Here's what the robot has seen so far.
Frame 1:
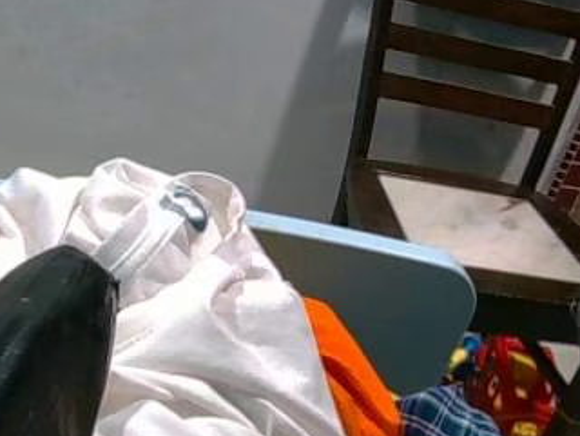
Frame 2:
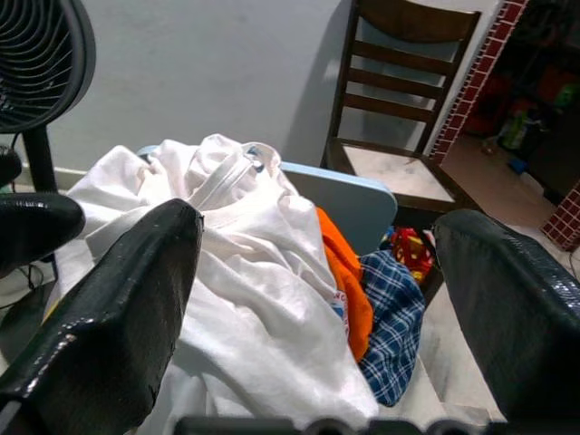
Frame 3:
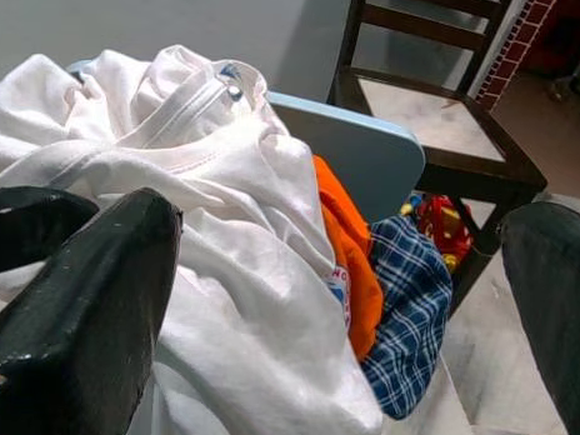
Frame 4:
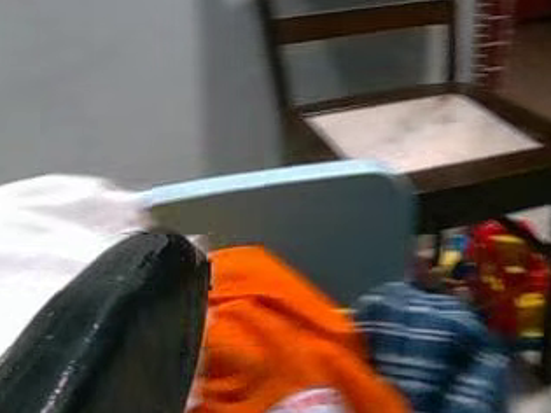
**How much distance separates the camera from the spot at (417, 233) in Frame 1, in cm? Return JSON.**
{"value_cm": 101.5}

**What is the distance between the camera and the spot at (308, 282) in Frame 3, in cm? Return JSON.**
{"value_cm": 28.2}

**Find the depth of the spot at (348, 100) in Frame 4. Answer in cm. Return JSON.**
{"value_cm": 118.8}

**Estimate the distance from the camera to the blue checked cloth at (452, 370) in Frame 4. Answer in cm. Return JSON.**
{"value_cm": 35.1}

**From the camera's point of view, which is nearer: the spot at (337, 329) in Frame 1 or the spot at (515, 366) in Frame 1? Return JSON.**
{"value": "spot at (337, 329) in Frame 1"}

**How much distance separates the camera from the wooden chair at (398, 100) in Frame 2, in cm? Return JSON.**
{"value_cm": 122.4}

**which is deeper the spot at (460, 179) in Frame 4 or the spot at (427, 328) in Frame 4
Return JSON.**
{"value": "spot at (460, 179) in Frame 4"}

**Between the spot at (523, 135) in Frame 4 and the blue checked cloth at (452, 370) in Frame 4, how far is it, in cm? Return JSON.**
{"value_cm": 72.5}

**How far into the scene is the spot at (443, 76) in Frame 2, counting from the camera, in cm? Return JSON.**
{"value_cm": 118.1}

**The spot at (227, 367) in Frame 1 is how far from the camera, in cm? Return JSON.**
{"value_cm": 28.9}

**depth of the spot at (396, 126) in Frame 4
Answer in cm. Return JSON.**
{"value_cm": 108.5}

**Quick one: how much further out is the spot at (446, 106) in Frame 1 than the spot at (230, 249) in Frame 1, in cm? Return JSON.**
{"value_cm": 86.5}

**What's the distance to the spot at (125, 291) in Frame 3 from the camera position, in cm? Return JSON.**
{"value_cm": 7.4}

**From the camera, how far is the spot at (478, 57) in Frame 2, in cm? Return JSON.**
{"value_cm": 116.2}

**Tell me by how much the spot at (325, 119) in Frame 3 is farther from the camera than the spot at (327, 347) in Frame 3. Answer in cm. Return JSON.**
{"value_cm": 24.2}

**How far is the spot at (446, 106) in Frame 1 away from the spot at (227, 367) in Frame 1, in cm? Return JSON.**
{"value_cm": 99.5}

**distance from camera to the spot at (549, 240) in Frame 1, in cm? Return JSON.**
{"value_cm": 109.8}

